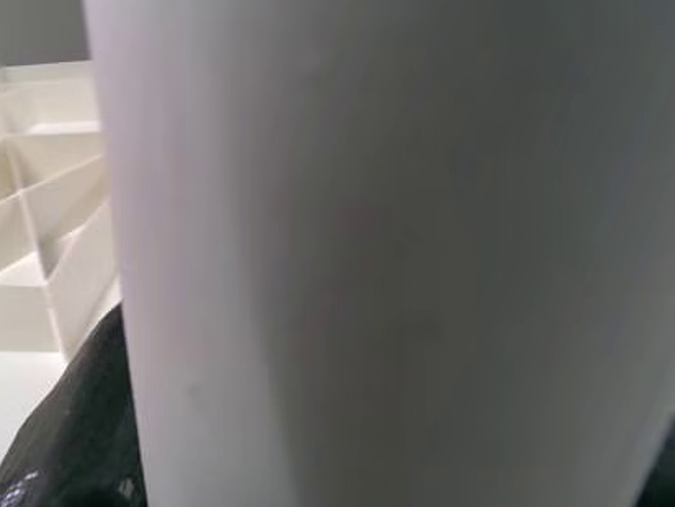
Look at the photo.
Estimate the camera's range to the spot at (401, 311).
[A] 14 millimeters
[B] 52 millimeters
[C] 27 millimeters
B
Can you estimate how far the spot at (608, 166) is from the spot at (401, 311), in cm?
1.8 centimeters
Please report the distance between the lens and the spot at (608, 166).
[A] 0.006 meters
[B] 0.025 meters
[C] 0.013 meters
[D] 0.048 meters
D
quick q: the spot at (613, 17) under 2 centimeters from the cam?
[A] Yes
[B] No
B
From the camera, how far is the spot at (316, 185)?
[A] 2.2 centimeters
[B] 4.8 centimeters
B
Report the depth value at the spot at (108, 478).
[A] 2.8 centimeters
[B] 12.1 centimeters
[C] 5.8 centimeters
C
